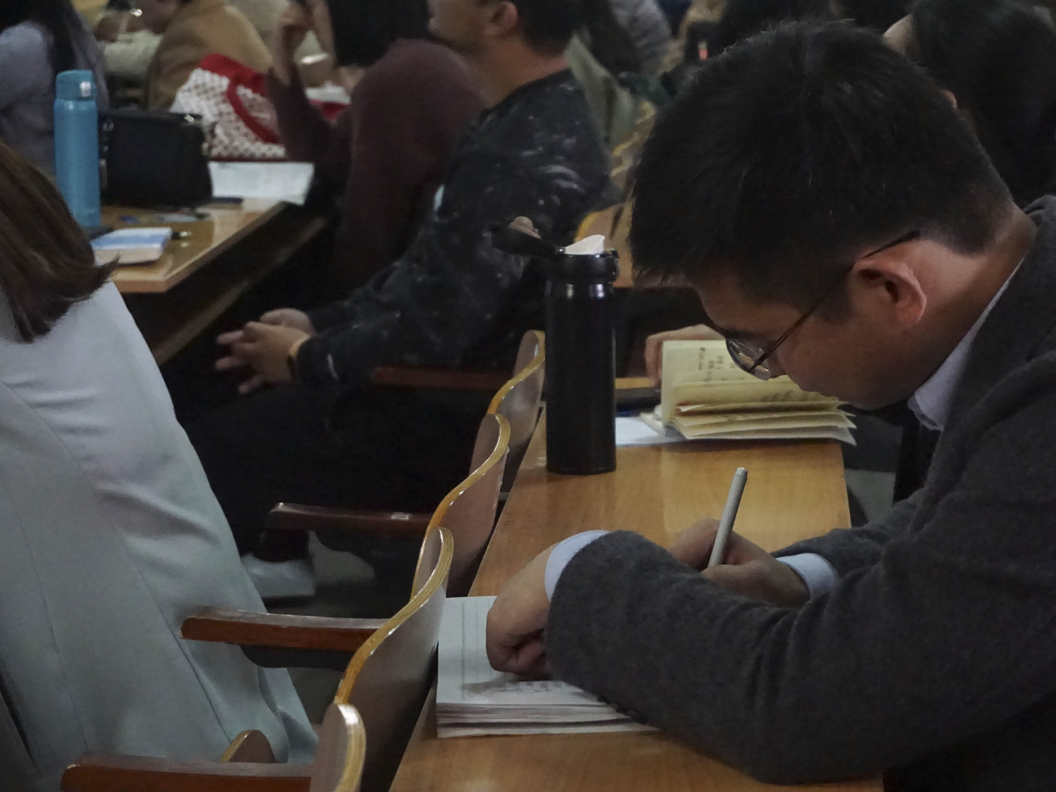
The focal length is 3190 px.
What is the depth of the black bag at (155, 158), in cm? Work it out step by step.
Edge pixels: (100, 158), (207, 158)
True size across the view ≈ 19.1 cm
Size in pixels = 207 - 100 = 107 px
Depth = focal length · true size / size in pixels = 3190 · 19.1 / 107 = 569.4 cm
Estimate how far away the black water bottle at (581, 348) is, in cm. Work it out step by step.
Edge pixels: (581, 253), (579, 474)
True size across the view ≈ 22.3 cm
Size in pixels = √((581 - 579)² + (474 - 253)²) = 221 px
Depth = focal length · true size / size in pixels = 3190 · 22.3 / 221 = 321.9 cm
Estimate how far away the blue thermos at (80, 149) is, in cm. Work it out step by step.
Edge pixels: (76, 69), (81, 227)
True size across the view ≈ 26.6 cm
Size in pixels = √((81 - 76)² + (227 - 69)²) = 158 px
Depth = focal length · true size / size in pixels = 3190 · 26.6 / 158 = 537.1 cm
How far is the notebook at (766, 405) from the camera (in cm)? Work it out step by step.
Edge pixels: (658, 412), (846, 415)
True size across the view ≈ 20.3 cm
Size in pixels = √((846 - 658)² + (415 - 412)²) = 188 px
Depth = focal length · true size / size in pixels = 3190 · 20.3 / 188 = 344.5 cm
